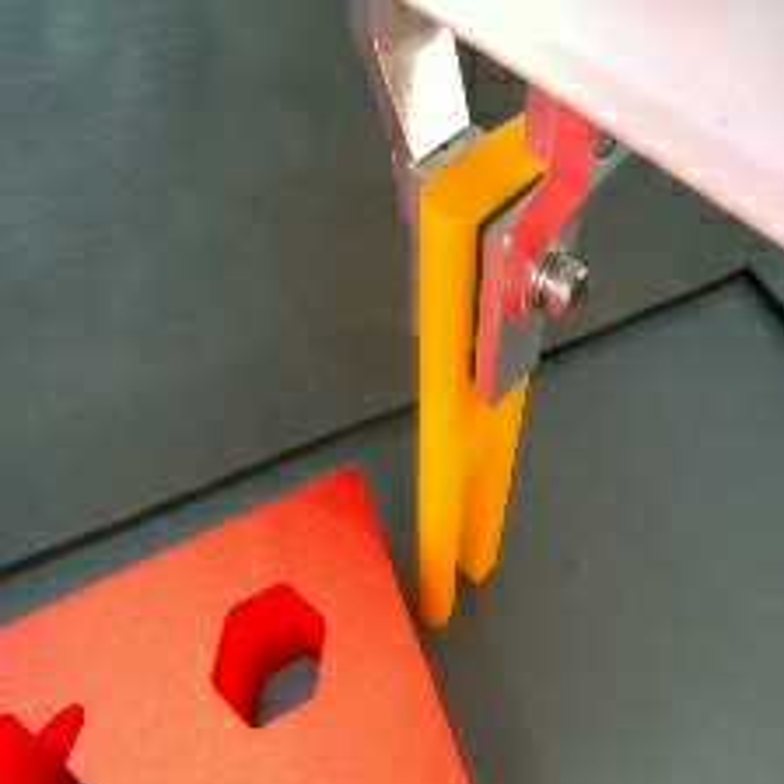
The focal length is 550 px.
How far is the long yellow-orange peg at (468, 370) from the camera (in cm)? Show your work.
Physical span ≈ 14.4 cm
Edge pixels: (453, 608), (484, 140)
Span in pixels = √((484 - 453)² + (608 - 140)²) = 469 px
Depth = focal length · physical span / span in pixels = 550 · 14.4 / 469 = 16.9 cm
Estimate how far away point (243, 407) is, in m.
0.249
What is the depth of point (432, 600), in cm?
22.0
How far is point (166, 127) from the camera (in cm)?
22.5
